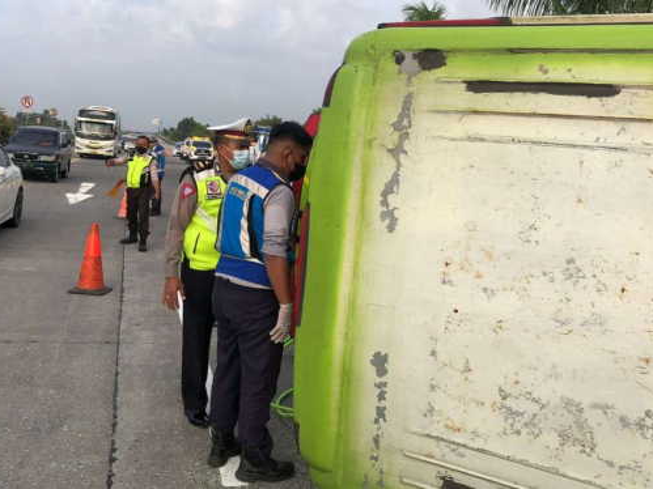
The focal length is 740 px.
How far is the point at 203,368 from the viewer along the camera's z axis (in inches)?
177

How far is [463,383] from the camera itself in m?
2.29

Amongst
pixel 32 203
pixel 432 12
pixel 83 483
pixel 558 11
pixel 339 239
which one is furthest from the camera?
pixel 432 12

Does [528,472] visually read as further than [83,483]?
No

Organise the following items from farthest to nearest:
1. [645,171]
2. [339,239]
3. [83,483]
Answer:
[83,483] > [339,239] > [645,171]

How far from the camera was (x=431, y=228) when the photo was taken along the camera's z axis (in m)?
2.31

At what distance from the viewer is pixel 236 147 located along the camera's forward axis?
4259 millimetres

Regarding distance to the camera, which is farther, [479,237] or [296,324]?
[296,324]

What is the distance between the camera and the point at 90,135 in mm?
39750

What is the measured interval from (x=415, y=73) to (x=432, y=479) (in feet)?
4.30

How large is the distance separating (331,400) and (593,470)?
87 centimetres

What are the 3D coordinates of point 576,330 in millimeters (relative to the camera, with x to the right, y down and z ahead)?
(719, 247, 2126)

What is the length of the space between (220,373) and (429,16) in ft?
71.9

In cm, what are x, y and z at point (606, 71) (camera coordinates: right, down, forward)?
(79, -49, 210)

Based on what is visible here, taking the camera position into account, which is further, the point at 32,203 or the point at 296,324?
the point at 32,203

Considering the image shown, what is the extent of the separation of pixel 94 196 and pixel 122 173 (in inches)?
429

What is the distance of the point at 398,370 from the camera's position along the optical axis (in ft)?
7.84

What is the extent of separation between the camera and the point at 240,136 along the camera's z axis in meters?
4.29

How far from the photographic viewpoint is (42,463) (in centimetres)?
390

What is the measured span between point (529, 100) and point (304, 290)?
41.8 inches

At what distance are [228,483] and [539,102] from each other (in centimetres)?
262

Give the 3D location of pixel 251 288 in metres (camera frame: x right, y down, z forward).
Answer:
(-0.36, 0.21, 3.58)

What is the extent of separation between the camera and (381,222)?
2.40 metres
